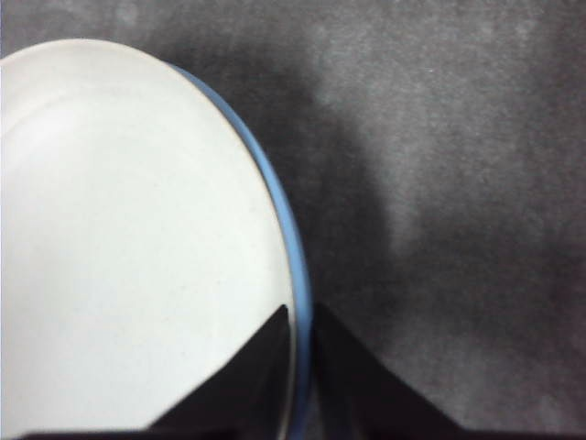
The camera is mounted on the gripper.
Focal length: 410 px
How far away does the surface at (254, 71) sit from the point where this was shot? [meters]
0.176 m

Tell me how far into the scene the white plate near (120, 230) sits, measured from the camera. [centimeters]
16.6 cm

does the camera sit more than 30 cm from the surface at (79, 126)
Nope

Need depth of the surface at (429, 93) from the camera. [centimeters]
14.5 cm

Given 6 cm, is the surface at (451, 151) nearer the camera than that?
Nope

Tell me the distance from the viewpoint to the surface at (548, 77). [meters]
0.131 m

